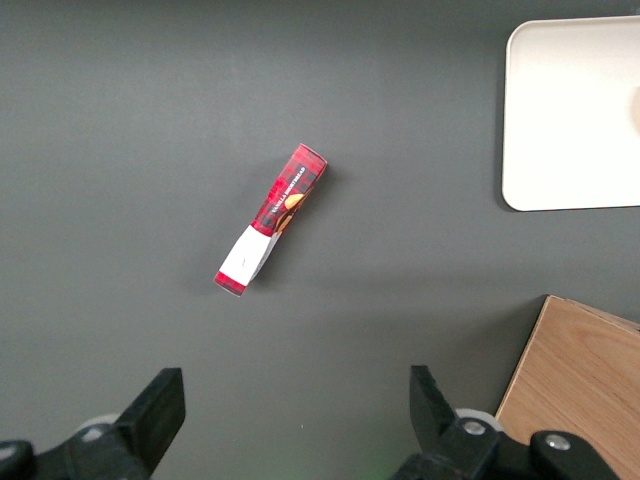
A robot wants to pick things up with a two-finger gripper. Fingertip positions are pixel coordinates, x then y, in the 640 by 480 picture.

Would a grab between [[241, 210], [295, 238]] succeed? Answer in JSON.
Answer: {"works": true}

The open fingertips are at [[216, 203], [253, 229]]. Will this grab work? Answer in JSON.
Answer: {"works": false, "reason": "finger_hits_object"}

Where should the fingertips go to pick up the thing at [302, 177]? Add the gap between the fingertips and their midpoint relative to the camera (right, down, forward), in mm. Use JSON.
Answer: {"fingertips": [[251, 210], [288, 234]], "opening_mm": 60, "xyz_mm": [-71, -30, 522]}

